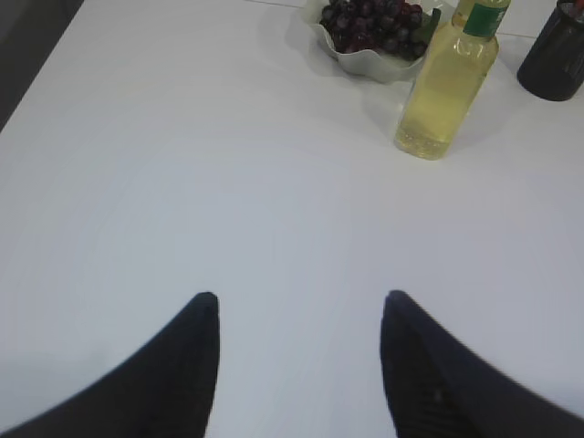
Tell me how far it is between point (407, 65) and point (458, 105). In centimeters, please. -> roughly 18.4cm
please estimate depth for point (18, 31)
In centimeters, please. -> roughly 109.7cm
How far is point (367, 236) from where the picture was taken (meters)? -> roughly 0.435m
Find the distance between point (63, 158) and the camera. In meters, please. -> roughly 0.453m
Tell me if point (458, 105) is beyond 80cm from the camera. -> no
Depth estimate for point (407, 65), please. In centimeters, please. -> roughly 61.5cm
